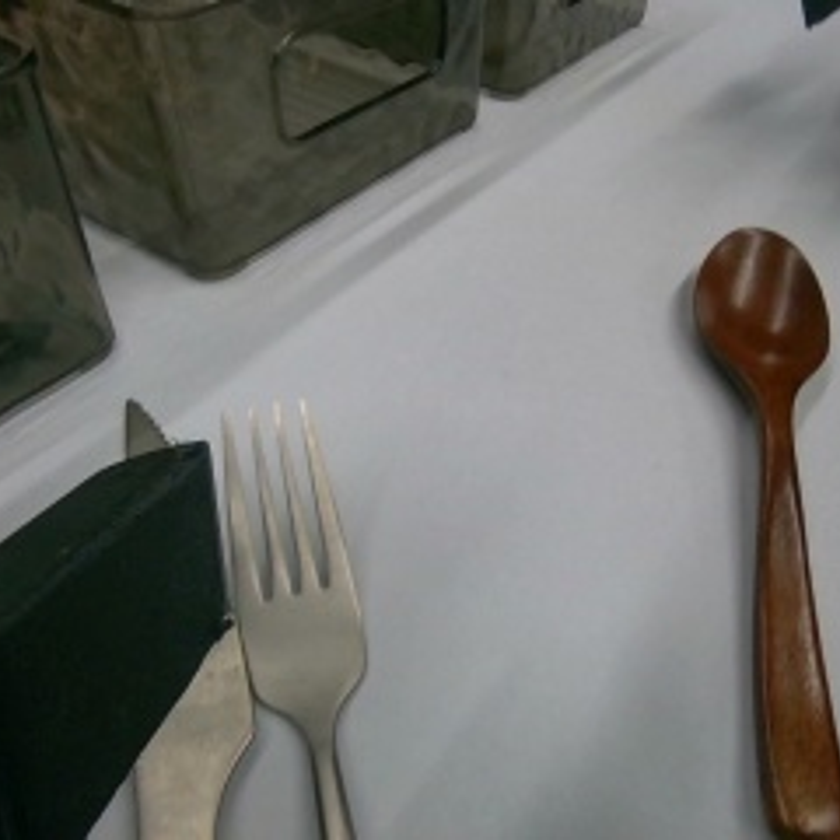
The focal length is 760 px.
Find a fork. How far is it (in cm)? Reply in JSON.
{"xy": [302, 621], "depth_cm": 15.8}
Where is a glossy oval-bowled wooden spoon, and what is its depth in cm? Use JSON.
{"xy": [757, 292], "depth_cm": 22.6}
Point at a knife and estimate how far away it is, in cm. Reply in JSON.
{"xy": [190, 757], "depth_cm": 13.6}
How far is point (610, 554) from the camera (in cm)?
17.9
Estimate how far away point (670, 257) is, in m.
0.268
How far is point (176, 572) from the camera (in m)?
0.075
